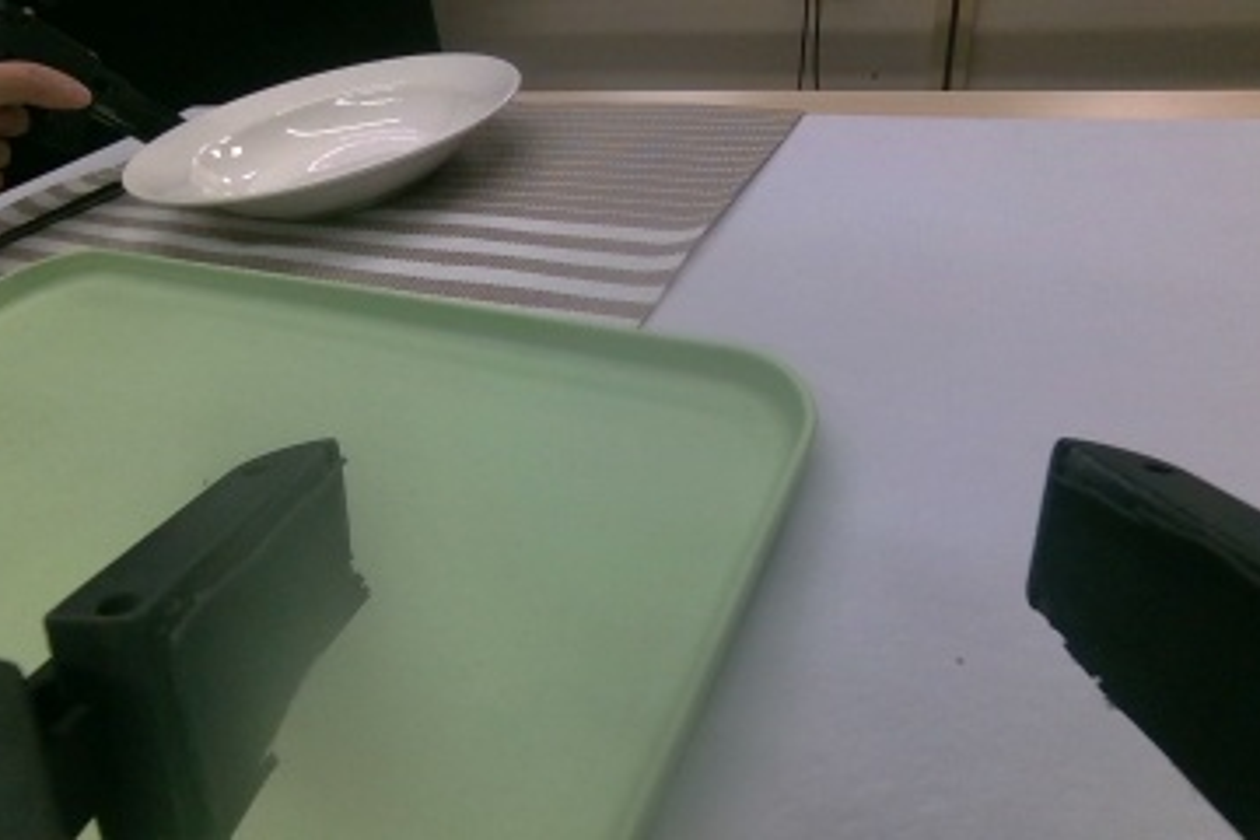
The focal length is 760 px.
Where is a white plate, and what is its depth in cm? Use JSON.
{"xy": [334, 138], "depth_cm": 45.6}
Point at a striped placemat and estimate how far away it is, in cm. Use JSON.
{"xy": [561, 218], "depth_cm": 33.7}
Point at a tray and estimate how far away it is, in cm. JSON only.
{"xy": [575, 453], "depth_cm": 21.3}
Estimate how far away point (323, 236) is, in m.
0.359
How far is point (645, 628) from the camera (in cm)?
16.9
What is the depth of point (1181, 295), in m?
0.239
